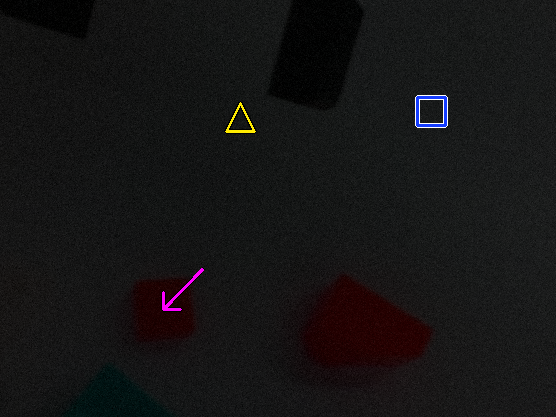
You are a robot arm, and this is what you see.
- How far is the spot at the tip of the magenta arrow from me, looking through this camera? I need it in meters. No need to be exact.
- About 0.22 m.
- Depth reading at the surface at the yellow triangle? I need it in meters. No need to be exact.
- About 0.26 m.
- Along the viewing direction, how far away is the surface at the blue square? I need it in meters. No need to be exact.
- About 0.28 m.
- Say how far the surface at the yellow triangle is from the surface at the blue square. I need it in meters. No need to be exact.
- About 0.07 m.
